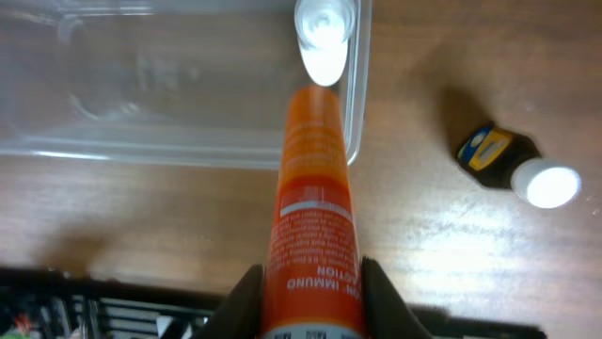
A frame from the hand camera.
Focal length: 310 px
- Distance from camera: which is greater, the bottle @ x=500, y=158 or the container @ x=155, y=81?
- The container
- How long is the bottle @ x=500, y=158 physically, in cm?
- 10.4 centimetres
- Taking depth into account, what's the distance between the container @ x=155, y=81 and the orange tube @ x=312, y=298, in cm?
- 31.0 centimetres
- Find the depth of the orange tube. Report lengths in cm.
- 7.5 centimetres
